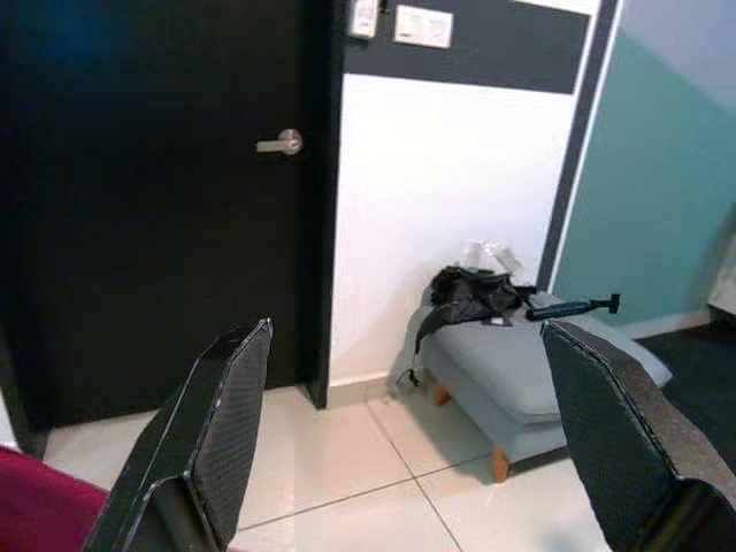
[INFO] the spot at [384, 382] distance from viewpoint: 1510 mm
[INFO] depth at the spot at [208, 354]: 89 mm
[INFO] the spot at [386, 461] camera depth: 1285 mm
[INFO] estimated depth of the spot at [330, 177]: 1187 mm
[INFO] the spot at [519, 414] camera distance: 1053 mm
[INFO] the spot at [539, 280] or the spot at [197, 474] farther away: the spot at [539, 280]
